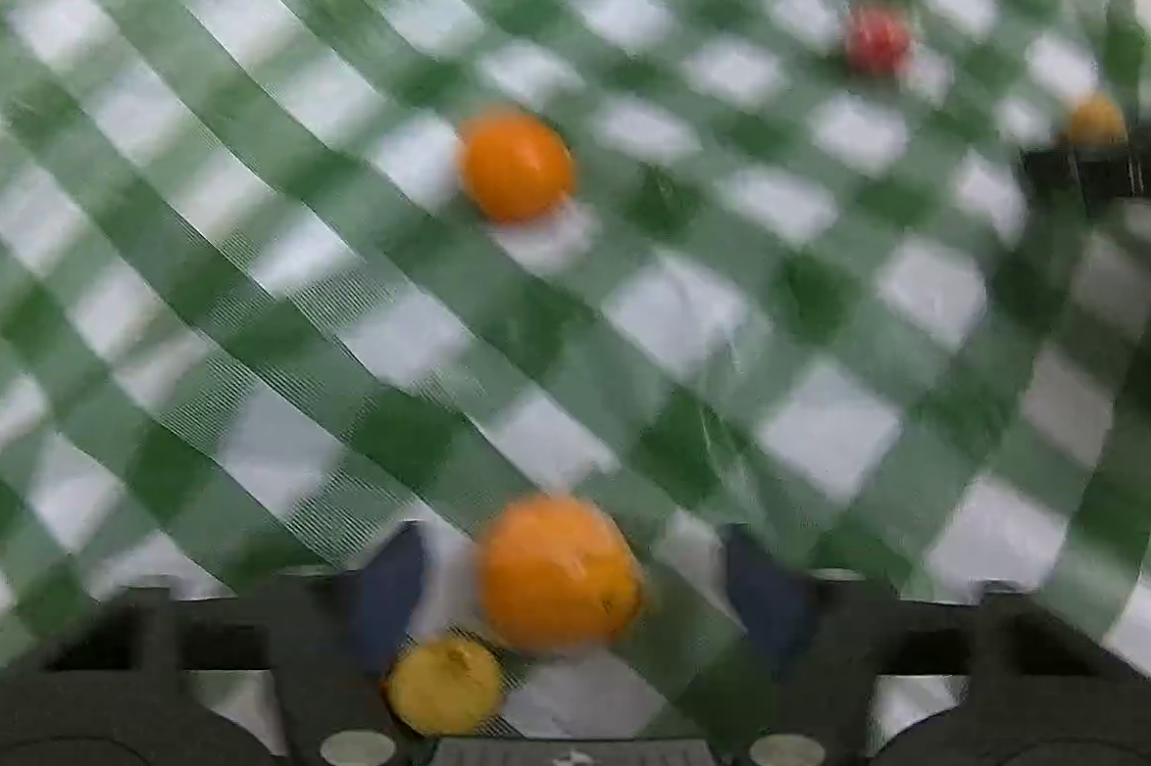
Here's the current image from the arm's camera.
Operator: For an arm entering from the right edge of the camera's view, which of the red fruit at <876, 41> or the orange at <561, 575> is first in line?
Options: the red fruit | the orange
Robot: the red fruit
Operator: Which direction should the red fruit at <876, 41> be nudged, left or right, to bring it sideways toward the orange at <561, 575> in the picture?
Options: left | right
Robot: left
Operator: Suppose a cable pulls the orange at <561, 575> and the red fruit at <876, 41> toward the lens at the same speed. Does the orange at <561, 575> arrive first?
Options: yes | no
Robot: yes
